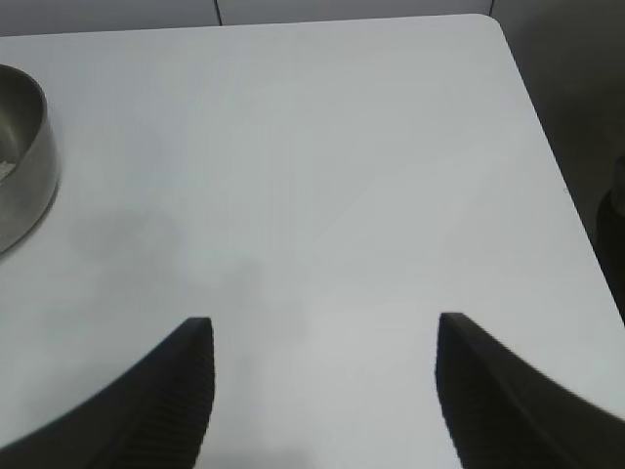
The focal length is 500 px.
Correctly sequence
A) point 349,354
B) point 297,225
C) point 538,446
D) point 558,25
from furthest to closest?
point 558,25 > point 297,225 > point 349,354 > point 538,446

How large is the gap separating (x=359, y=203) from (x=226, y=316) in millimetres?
152

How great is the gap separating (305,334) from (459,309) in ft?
0.380

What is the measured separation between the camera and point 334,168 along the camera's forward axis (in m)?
0.468

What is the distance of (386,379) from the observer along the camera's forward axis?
0.339 metres

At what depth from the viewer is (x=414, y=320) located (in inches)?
14.43

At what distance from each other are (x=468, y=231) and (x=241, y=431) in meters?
0.237

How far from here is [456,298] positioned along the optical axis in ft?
1.241

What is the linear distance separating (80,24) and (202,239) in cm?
42.0

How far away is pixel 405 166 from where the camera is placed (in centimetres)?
46.8

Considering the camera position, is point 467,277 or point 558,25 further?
point 558,25

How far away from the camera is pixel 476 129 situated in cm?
50.0

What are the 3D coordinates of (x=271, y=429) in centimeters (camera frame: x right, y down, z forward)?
(-2.8, 13.0, 31.8)

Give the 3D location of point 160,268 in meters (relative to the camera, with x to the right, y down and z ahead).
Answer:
(-0.124, 0.035, 0.400)

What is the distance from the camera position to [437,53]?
0.590m

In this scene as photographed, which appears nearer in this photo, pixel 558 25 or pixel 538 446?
pixel 538 446

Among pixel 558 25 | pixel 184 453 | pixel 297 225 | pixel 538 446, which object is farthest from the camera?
pixel 558 25

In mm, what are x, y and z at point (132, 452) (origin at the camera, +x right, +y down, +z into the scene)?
(-26, 33, 73)

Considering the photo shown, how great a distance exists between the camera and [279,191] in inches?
17.77

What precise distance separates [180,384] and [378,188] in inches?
14.59

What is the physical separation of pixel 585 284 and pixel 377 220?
0.543ft

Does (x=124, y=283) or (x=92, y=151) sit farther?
(x=92, y=151)

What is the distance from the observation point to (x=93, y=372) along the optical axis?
34.4cm
